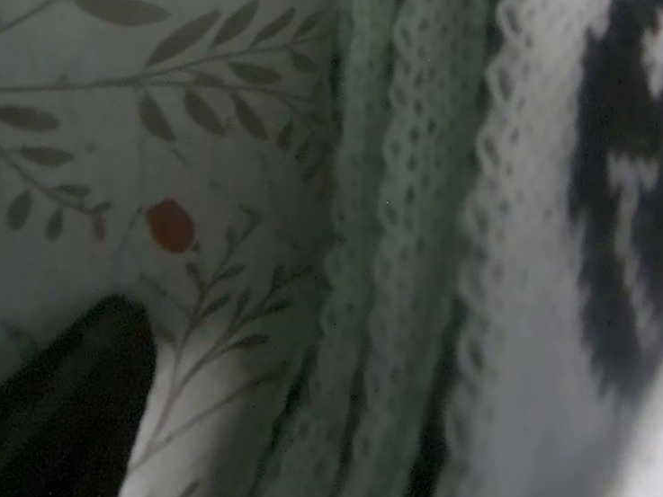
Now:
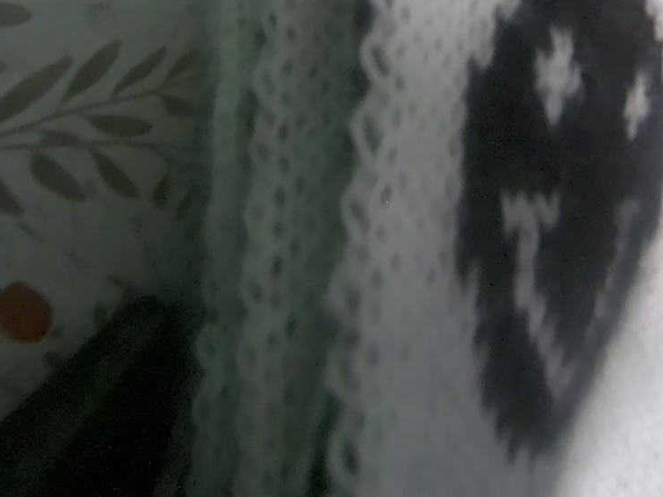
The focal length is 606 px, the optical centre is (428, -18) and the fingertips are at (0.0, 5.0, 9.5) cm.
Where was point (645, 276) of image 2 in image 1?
out of view
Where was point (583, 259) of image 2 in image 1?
out of view
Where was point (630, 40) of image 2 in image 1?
out of view
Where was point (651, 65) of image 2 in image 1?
out of view
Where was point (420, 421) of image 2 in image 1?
[532, 338]
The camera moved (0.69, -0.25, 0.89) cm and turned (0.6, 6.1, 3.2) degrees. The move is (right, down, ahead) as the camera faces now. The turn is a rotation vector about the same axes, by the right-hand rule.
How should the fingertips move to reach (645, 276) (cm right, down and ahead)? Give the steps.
Same point in image 1: out of view, so can't triangulate
Depth ≈ 9.5 cm
Right of the camera ≈ 3.4 cm
Down from the camera ≈ 4.3 cm
From the fingertips = (right, down, depth) - fingertips = (3.4, 4.3, 9.5) - (0.0, 5.0, 9.5) = (3.4, -0.7, 0.0) cm
If I closed now, would that point be between the fingertips? maybe
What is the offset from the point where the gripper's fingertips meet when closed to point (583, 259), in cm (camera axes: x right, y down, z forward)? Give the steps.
Same point in image 1: out of view, so can't triangulate
Depth ≈ 8.2 cm
Right of the camera ≈ 2.1 cm
Down from the camera ≈ 3.5 cm
From the fingertips = (right, down, depth) - fingertips = (2.1, 3.5, 8.2) - (0.0, 5.0, 9.5) = (2.1, -1.5, -1.3) cm
If I closed now, would that point be between the fingertips? no
